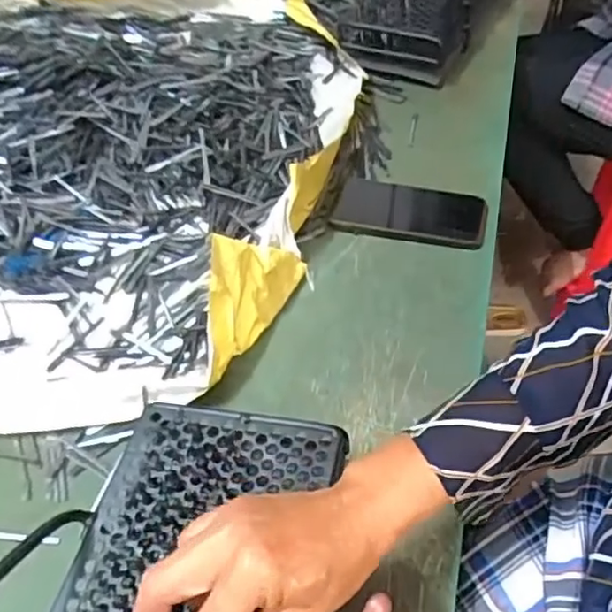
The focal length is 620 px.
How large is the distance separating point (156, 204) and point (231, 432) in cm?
34.0

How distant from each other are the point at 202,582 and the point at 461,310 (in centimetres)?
36.0

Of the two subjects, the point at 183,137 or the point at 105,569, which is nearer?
the point at 105,569

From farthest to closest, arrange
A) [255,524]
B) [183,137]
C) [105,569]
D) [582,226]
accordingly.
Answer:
[582,226] > [183,137] > [105,569] > [255,524]

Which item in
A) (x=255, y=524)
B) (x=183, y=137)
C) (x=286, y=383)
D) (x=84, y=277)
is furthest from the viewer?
(x=183, y=137)

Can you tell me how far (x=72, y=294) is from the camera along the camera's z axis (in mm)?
624

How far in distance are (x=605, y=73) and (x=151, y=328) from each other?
745 mm

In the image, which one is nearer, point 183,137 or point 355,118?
point 183,137

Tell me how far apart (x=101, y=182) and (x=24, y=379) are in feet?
0.782

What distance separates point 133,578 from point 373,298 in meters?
0.332

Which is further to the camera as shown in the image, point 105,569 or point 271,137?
point 271,137

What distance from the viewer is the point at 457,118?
0.796 metres

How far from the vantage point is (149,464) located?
0.430 metres

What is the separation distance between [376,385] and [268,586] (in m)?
0.258

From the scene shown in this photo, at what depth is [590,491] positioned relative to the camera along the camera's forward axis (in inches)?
17.16

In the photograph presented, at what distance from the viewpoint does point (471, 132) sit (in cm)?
76.2

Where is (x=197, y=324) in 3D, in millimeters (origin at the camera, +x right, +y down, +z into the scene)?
(-92, 19, 574)

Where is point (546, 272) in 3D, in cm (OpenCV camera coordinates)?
(50.4, -6.5, 121.8)

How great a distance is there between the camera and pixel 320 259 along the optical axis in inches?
25.35

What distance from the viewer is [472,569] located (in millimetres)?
446

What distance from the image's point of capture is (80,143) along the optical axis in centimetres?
74.2

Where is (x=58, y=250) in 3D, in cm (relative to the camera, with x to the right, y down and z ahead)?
(-23.4, -5.0, 65.0)

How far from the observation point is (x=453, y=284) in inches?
23.77
